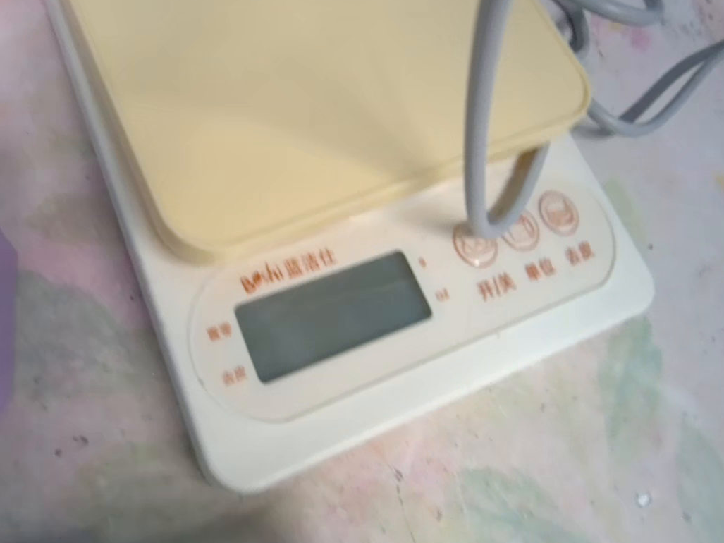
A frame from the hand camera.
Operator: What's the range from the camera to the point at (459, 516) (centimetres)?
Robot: 13 cm
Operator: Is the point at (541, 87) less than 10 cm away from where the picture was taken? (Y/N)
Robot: N
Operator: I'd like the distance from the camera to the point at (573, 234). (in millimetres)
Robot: 144 mm
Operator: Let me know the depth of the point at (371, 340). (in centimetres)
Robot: 11 cm
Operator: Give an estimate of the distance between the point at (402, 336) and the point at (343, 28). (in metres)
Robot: 0.07 m
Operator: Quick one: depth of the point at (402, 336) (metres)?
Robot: 0.12 m
